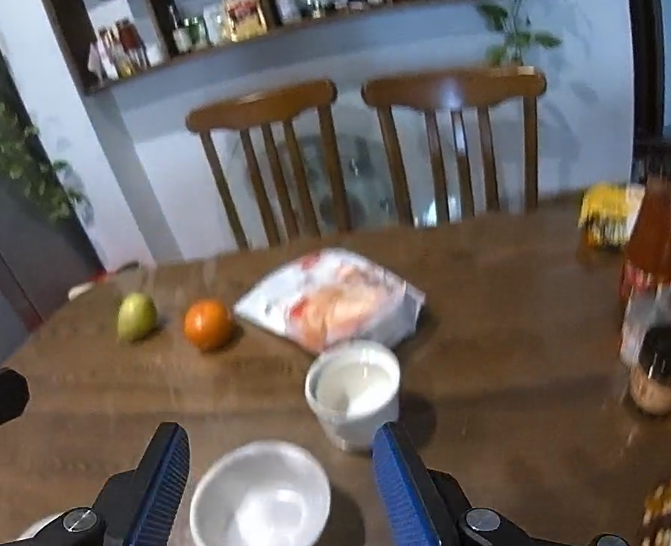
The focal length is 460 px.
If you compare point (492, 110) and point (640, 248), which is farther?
point (492, 110)

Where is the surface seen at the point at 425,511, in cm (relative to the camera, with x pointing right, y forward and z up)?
(1.9, 8.3, -4.7)

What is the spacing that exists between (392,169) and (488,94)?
1.003 feet

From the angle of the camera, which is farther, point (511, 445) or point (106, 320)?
point (106, 320)

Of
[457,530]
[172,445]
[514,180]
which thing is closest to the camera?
[457,530]

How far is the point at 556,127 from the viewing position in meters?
1.349

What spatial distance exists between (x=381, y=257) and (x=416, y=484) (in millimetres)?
568

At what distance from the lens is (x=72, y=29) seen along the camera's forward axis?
3.732 feet

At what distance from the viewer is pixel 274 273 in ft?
2.207

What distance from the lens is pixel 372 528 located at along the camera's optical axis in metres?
0.334

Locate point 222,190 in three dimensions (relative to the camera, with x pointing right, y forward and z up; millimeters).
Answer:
(-332, 1317, 249)

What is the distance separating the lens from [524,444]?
14.48 inches

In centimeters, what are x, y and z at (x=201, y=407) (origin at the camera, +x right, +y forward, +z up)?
(-14.9, 48.2, -15.0)

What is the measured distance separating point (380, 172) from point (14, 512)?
139.3cm

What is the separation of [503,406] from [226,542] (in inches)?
11.11

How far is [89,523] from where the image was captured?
0.068 metres

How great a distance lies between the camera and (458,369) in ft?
1.498

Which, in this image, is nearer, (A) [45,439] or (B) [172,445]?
(B) [172,445]

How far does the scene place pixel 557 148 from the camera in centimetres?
139.1

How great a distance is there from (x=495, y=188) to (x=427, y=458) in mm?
872

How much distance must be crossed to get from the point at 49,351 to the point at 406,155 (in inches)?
47.46

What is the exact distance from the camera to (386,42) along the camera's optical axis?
1.258m

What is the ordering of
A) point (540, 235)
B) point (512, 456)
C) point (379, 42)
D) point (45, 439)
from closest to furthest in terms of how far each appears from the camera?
1. point (512, 456)
2. point (45, 439)
3. point (540, 235)
4. point (379, 42)
